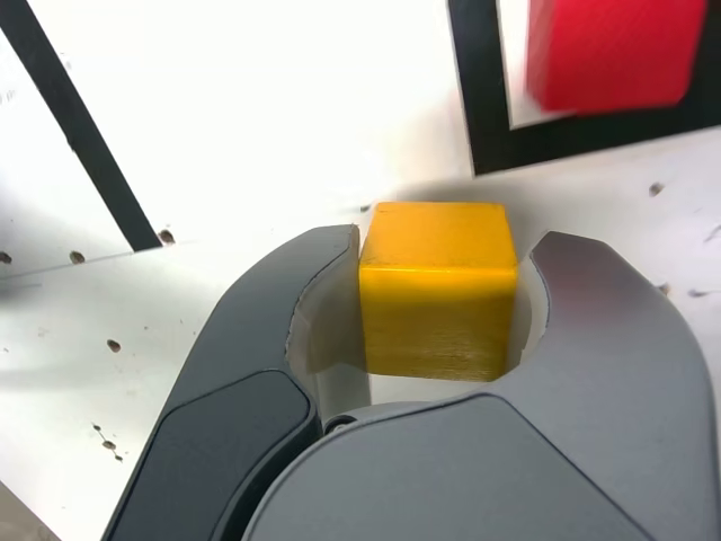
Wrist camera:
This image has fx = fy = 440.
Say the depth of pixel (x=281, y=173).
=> 209 millimetres
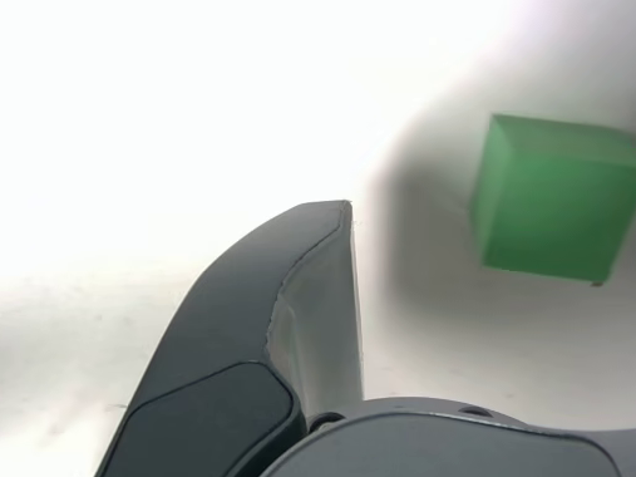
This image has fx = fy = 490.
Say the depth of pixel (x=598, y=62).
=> 152 millimetres
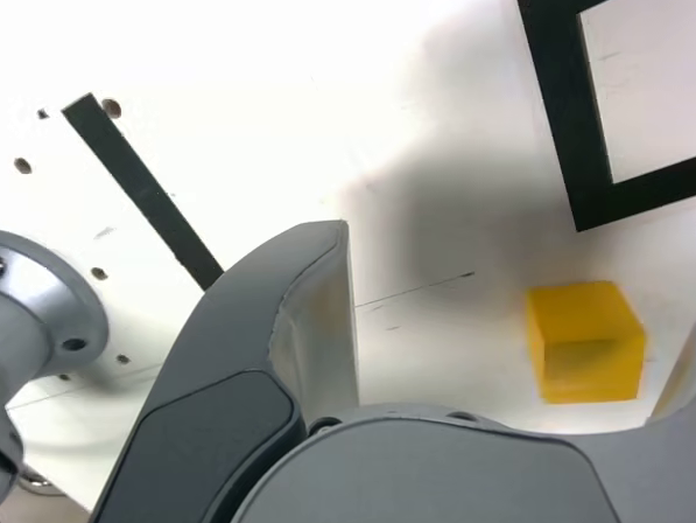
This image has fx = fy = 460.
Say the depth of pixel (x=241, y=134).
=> 200 millimetres
